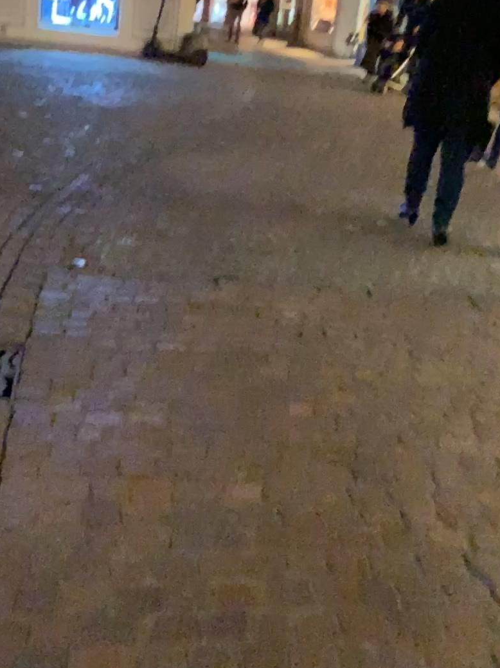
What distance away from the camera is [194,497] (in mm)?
2709

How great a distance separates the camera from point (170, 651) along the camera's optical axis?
6.79 feet

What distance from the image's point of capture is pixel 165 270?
4772 mm

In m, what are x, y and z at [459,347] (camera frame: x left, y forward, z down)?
(-0.84, 4.15, 0.06)

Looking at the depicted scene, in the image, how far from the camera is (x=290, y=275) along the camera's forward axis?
4.88 meters

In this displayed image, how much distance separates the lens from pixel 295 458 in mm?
2988

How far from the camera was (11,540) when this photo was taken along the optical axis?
2.43 meters

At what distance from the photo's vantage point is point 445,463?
307 cm

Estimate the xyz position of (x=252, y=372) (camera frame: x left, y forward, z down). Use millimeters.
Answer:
(-7, 3643, 136)

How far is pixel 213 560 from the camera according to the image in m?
2.41

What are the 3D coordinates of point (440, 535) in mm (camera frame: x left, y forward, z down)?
(-486, 2631, 518)

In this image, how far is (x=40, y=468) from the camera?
2809 mm
